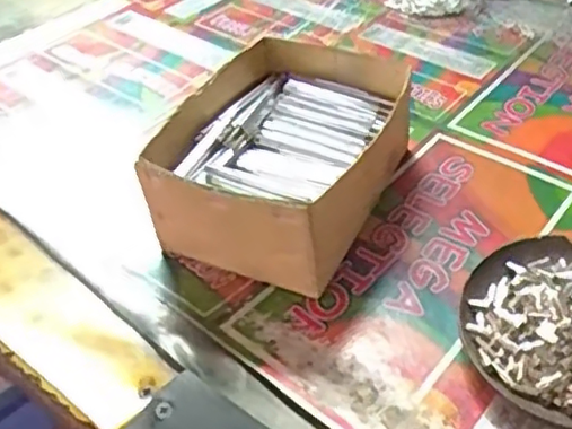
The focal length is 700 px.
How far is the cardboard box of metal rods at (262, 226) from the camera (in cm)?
44.1
